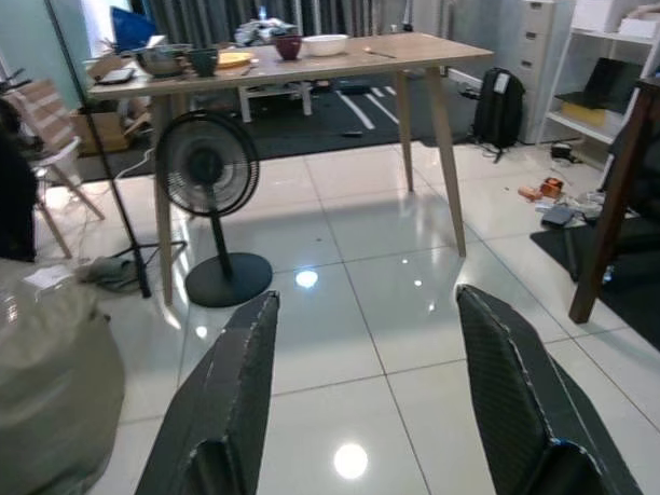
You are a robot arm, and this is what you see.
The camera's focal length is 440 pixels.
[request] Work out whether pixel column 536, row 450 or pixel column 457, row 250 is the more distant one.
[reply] pixel column 457, row 250
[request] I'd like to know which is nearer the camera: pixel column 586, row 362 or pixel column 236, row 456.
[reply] pixel column 236, row 456
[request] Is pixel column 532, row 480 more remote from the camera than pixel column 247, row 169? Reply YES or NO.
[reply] NO
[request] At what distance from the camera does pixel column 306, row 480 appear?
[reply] 34.9 inches
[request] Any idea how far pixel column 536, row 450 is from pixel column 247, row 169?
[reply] 51.4 inches
